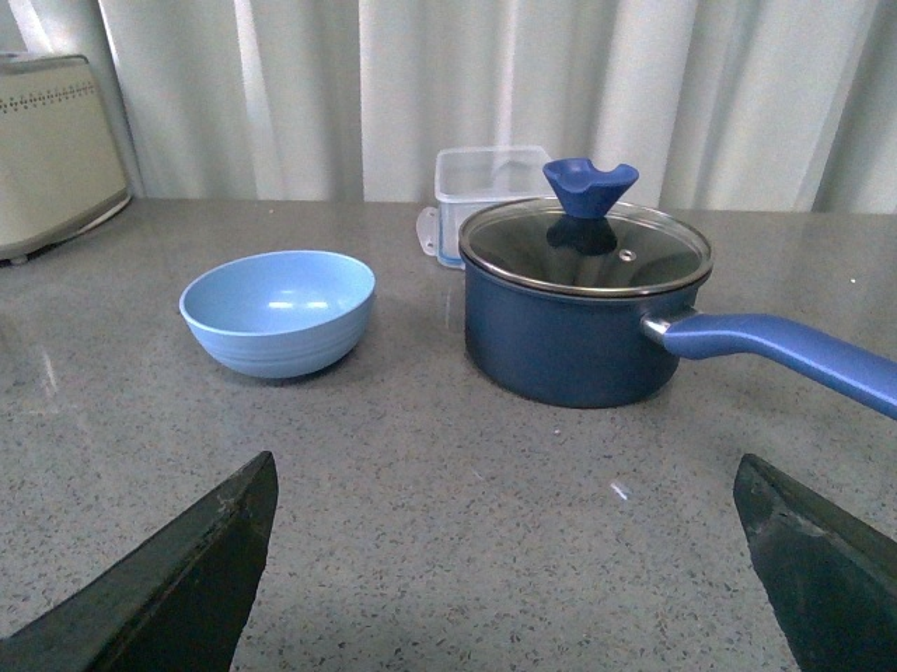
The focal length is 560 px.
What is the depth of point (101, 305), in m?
0.499
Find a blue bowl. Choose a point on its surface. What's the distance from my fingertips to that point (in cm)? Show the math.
Where the fingertips would meet: at (492, 468), depth ≈ 10.0 cm
Blue bowl: at (275, 314), depth ≈ 44.8 cm
Forward = object depth - fingertip depth = 44.8 - 10.0 = 34.8 cm
Right of the fingertips ≈ -14.7 cm
Down from the fingertips ≈ -4.5 cm
Total distance = √(forward² + right² + down²) = √(34.8² + (-14.7)² + (-4.5)²) = 38.0 cm
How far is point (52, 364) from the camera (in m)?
0.416
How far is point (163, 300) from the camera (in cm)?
50.6
